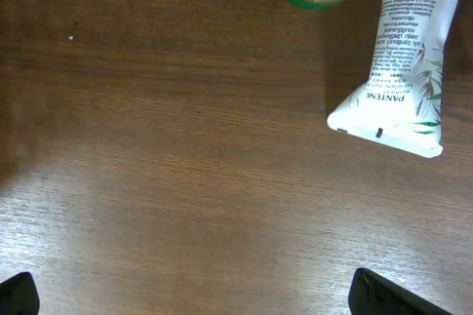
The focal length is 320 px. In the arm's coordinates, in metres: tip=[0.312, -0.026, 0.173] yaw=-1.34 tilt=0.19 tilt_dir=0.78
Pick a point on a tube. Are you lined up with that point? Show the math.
Tube: pixel (388, 113)
Going straight down, the gripper lands at: (216, 153)
Gap right in the picture ≈ 0.113 m
Gap up in the picture ≈ 0.041 m
Picture right, in the arm's axes = (cos(yaw), sin(yaw)) = (cos(-1.34), sin(-1.34)) = (0.229, -0.973)
Picture up, in the arm's axes = (-sin(yaw), cos(yaw)) = (0.973, 0.229)
Move = gap right × picture right + gap up × picture up = 0.113 × (0.229, -0.973) + 0.041 × (0.973, 0.229) = (0.066, -0.101) m
Target = tip + move = (0.312, -0.026) + (0.066, -0.101) = (0.378, -0.127) m
Length of the move = √(0.066² + (-0.101)²) = 0.121 m
Lined up (within 0.02 m)? 0.121 ≥ 0.02, so no
